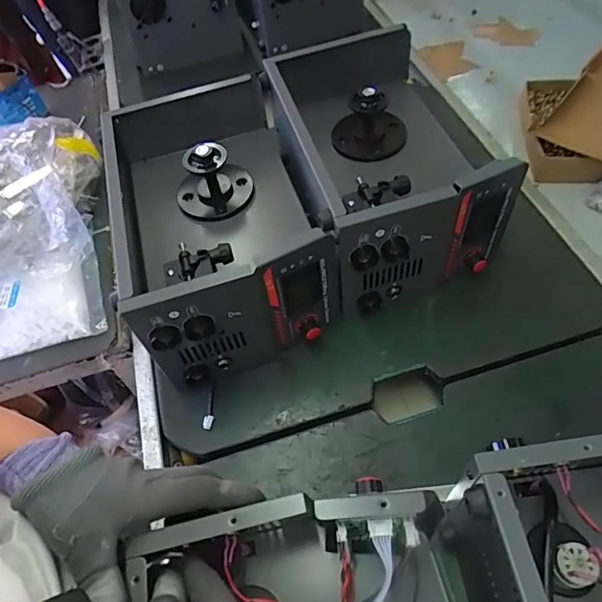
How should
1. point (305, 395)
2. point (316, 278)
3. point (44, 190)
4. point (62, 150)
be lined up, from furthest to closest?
point (62, 150), point (44, 190), point (305, 395), point (316, 278)

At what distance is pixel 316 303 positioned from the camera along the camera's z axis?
57.7cm

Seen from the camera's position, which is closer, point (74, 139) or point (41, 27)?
point (74, 139)

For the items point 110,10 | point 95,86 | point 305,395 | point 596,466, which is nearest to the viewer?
point 596,466

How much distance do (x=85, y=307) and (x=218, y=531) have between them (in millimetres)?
467

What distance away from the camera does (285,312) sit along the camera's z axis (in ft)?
1.84

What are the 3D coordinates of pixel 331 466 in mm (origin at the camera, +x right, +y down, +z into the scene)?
(34, 186, 543)

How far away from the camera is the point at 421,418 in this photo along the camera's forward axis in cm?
55.6

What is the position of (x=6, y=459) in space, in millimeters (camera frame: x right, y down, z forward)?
(-199, 107, 326)

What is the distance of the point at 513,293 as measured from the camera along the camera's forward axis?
64.6 cm

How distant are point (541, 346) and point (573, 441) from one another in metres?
0.27

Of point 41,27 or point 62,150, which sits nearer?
point 62,150

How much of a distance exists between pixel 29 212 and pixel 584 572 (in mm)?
780

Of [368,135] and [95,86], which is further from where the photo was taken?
[95,86]

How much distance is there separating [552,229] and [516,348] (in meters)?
0.22

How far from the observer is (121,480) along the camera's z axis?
1.131 ft

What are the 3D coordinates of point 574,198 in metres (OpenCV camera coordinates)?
(0.421, -0.158, 0.740)

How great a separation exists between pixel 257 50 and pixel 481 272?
0.71m

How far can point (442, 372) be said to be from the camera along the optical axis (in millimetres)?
590

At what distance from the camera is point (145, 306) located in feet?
1.53

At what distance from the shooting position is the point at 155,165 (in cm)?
74.1

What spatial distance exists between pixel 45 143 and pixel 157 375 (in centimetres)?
43.3

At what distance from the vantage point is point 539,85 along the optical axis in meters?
0.85
